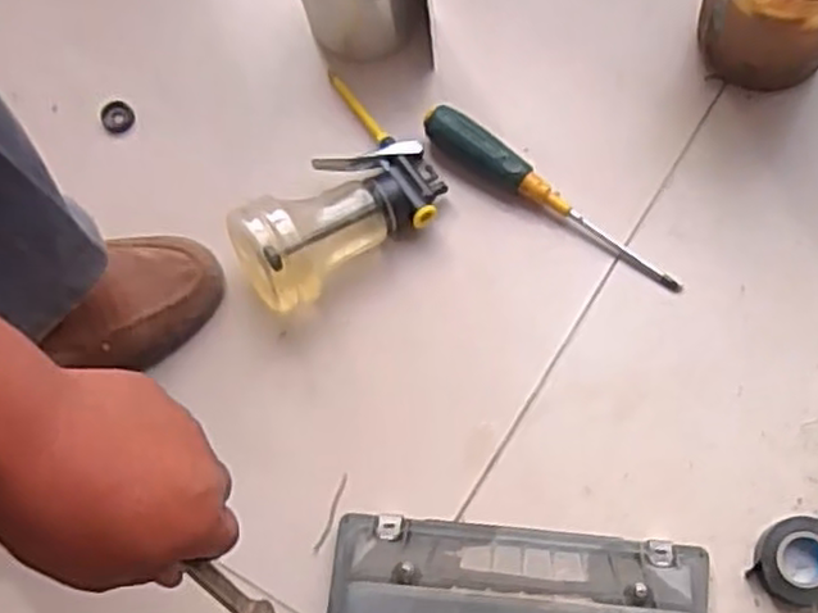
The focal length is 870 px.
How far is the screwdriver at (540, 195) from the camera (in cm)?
64.5
